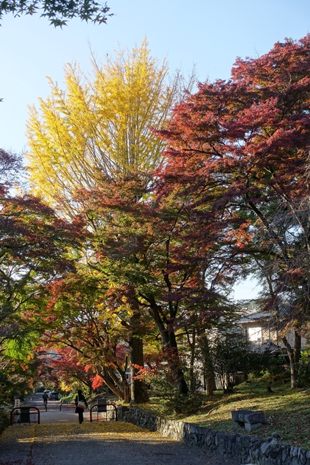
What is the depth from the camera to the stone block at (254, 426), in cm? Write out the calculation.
Opposite edges: (244, 426), (261, 425)
True span across the line of sight ≈ 37.2 cm
Span in the image = √((261 − 244)² + (426 − 425)²) = 17 px
Focal length ≈ 460 px
Depth = focal length × true span / span in the image = 460 × 37.2 / 17 = 1006.6 cm
